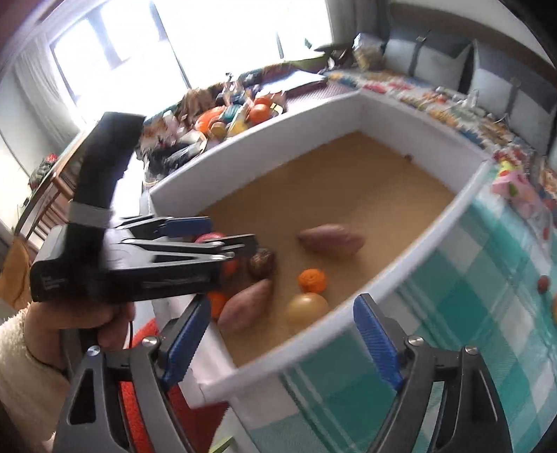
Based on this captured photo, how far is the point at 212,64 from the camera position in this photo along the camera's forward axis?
83.32 inches

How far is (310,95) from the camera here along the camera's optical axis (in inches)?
31.89

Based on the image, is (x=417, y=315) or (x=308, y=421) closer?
(x=308, y=421)

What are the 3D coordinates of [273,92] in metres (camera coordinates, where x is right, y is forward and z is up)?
(-0.019, 0.709, 0.512)

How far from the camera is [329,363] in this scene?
0.200 m

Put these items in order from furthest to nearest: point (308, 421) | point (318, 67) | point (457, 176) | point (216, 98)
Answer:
1. point (318, 67)
2. point (216, 98)
3. point (457, 176)
4. point (308, 421)

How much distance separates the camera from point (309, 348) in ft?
0.439

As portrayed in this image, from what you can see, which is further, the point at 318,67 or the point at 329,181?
the point at 318,67

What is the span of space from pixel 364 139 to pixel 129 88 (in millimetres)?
2835

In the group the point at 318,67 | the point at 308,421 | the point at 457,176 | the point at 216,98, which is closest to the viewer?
the point at 308,421

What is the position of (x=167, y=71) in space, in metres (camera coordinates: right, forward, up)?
(-1.356, 1.886, 1.935)

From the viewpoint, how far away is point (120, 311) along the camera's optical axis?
0.376 ft

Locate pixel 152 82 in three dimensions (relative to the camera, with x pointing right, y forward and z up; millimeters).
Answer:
(-1547, 1872, 1801)

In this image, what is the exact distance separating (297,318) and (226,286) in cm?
10.9

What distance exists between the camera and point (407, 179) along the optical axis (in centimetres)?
32.7

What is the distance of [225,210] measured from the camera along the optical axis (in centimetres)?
36.7

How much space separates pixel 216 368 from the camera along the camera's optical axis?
0.173 metres

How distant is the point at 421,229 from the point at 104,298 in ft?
1.157

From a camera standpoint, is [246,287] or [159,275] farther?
[246,287]

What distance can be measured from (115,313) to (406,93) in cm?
116.7

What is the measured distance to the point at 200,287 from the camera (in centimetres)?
10.5

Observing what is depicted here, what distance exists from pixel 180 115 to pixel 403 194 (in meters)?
1.095

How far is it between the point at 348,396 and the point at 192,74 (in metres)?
3.095
